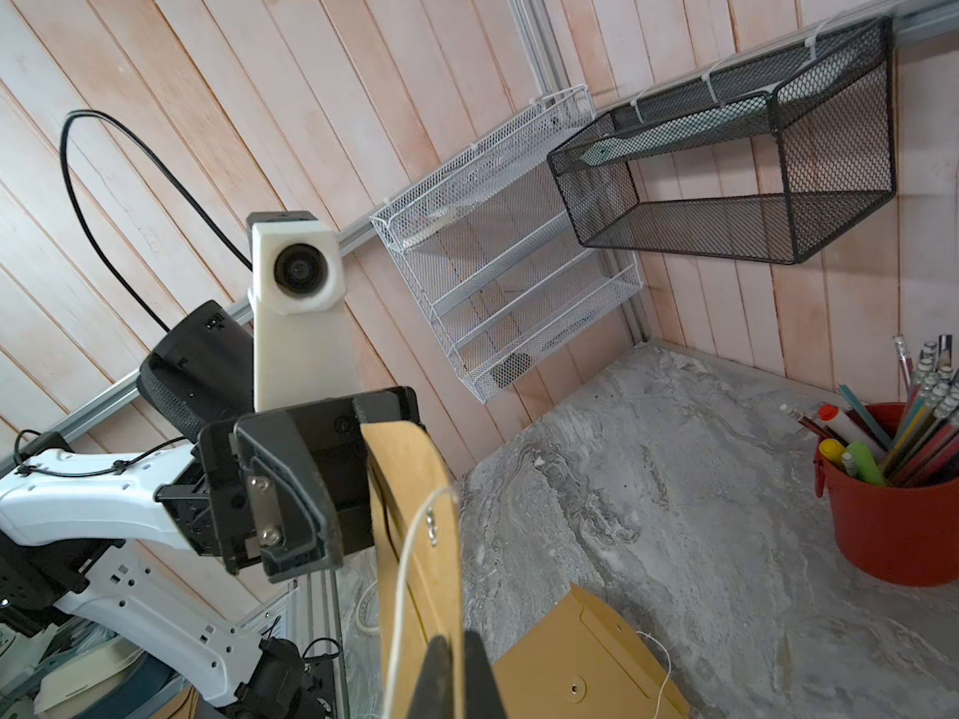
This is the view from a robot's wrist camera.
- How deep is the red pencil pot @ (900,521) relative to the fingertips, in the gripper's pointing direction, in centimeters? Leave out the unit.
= 22.4
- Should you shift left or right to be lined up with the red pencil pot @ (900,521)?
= right
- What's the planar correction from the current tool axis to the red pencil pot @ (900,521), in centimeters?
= right by 35.1; down by 15.3
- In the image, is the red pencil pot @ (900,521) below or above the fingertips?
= above
